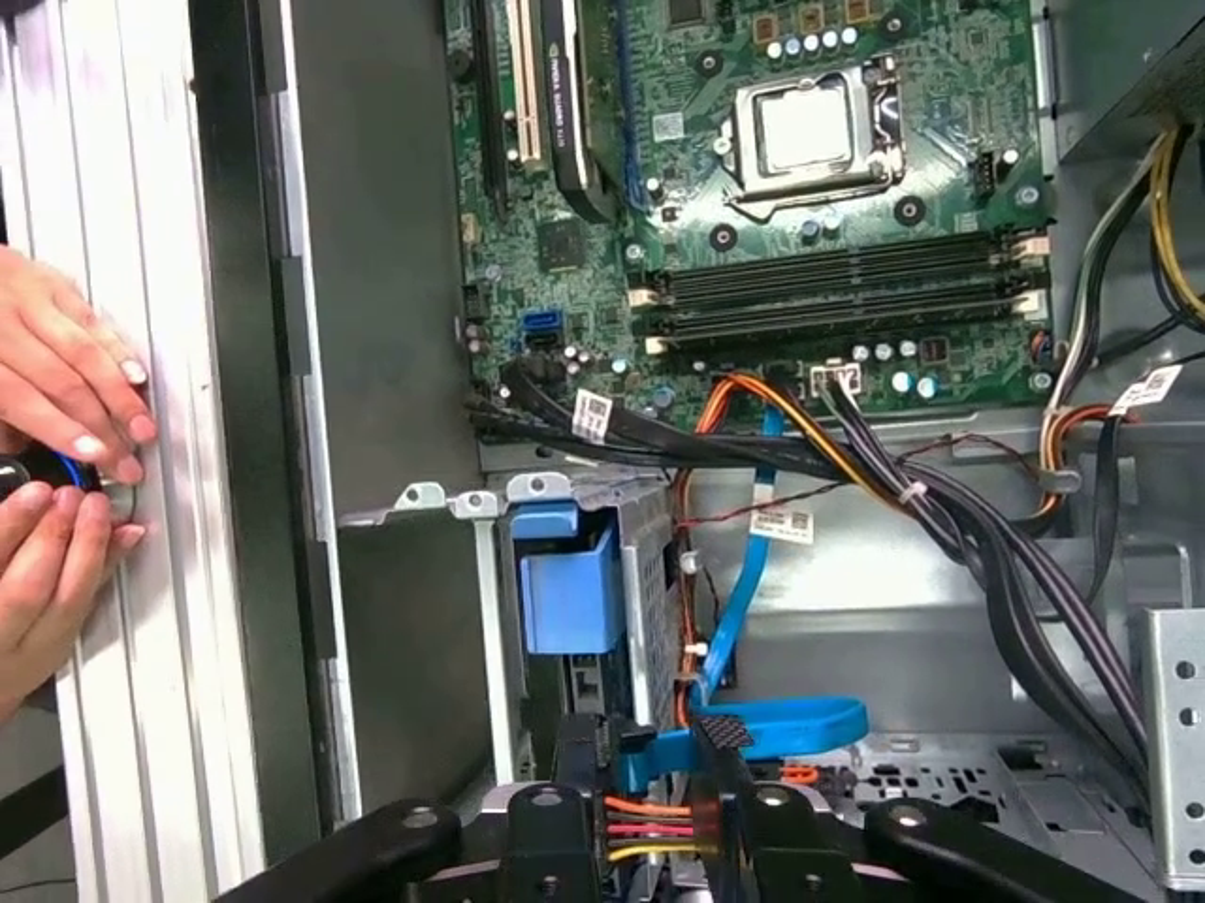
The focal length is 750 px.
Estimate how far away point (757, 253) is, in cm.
31.7
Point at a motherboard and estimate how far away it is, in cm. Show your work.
Position in the image: (797, 192)
Opposite edges: (462, 213), (1051, 213)
Size in pixels = 1051 - 462 = 589 px
Actual size: about 24.8 cm
Depth = focal length * actual size / size in pixels = 750 * 24.8 / 589 = 31.6 cm
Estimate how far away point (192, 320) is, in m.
0.412
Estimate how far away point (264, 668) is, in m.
0.199
